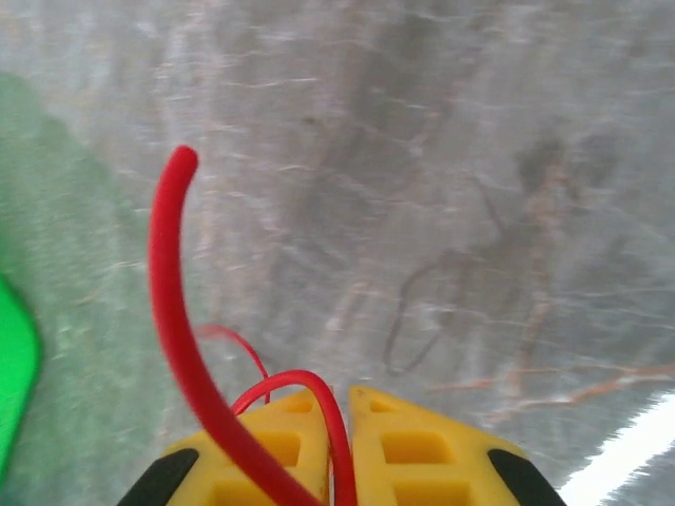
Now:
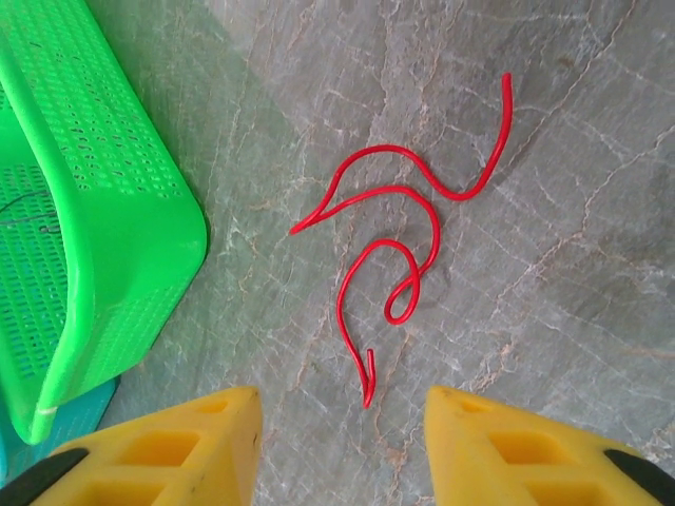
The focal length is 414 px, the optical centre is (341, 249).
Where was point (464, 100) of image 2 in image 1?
[237, 165]
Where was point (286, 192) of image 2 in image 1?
[103, 280]
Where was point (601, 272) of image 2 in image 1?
[386, 313]
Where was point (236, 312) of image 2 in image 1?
[84, 419]
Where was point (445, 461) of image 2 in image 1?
on the gripper
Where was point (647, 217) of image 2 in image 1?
[407, 255]
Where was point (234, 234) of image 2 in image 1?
[66, 333]
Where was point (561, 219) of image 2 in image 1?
[342, 268]
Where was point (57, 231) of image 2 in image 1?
out of view
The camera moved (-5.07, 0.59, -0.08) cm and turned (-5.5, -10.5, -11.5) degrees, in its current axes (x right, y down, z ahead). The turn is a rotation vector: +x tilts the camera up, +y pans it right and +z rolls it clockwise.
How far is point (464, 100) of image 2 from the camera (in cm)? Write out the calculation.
In image 1: (237, 165)
Lens distortion: small
Corrected for the turn = (237, 165) rotated by (5.5, 10.5, 11.5) degrees = (335, 114)
Disparity in x = 335 - 464 = -129 px
Pixels from centre = 335 - 341 = -6 px
Depth = (focal length * move right - pixels from centre * move ahead) / disparity = (414 * (-5.07) - (-6) * (-0.08)) / (-129) = (-2098.98 - 0.48) / (-129) = -2099.46 / (-129) = 16.3 cm
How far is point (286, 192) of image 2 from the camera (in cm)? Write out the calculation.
In image 1: (103, 280)
Lens distortion: small
Corrected for the turn = (103, 280) rotated by (5.5, 10.5, 11.5) degrees = (197, 202)
Disparity in x = 197 - 286 = -89 px
Pixels from centre = 197 - 341 = -144 px
Depth = (focal length * move right - pixels from centre * move ahead) / disparity = (414 * (-5.07) - (-144) * (-0.08)) / (-89) = (-2098.98 - 11.52) / (-89) = -2110.5 / (-89) = 23.7 cm
